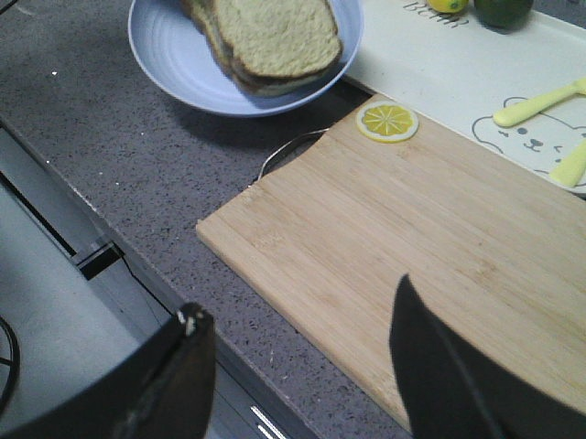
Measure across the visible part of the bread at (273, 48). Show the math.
True span: about 12.9 cm
Opposite edges: (211, 48), (341, 48)
Apparent span = 341 - 211 = 130 px
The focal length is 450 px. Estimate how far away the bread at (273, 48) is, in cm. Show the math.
Distance = focal length * true span / apparent span = 450 * 12.9 / 130 = 44.7 cm
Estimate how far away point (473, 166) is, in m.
0.39
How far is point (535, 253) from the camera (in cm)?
33.7
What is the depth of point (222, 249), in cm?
34.4
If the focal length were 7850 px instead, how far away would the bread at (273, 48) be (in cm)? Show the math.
Distance = focal length * true span / apparent span = 7850 * 12.9 / 130 = 779.0 cm
